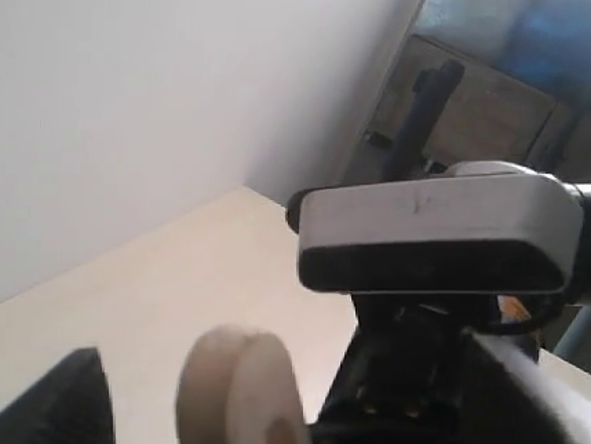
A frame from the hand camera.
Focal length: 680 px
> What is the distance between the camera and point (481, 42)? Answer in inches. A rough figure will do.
89 in
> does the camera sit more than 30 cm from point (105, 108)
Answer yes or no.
yes
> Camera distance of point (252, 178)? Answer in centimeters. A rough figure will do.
103 cm
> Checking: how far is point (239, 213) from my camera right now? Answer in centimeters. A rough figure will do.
96 cm
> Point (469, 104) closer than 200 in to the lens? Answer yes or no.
yes
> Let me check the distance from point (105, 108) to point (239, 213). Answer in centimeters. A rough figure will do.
42 cm
